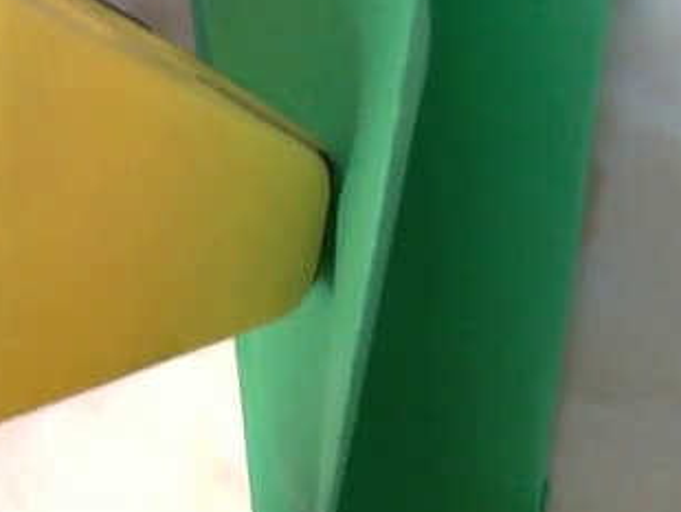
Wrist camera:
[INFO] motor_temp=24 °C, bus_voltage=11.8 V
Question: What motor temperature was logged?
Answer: 24 °C

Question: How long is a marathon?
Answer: About 42.2 km

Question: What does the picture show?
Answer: A close-up of a smooth yellow object with a rounded end beside a green piece with a raised edge, over a pale surface.

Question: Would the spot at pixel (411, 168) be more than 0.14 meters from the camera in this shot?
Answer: no

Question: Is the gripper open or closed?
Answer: Can't tell from this view

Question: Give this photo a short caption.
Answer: Yellow rounded end against green piece

